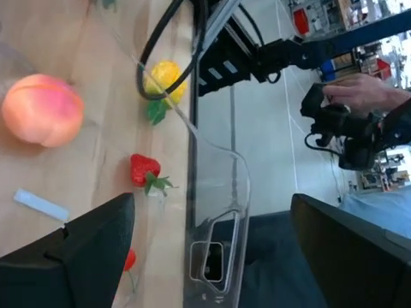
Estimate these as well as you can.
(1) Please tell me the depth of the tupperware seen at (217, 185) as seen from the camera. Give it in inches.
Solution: About 17.2 in
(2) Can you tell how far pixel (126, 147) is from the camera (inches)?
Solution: About 11.7 in
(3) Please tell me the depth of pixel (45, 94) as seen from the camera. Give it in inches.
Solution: About 7.3 in
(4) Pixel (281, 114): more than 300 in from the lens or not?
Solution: No
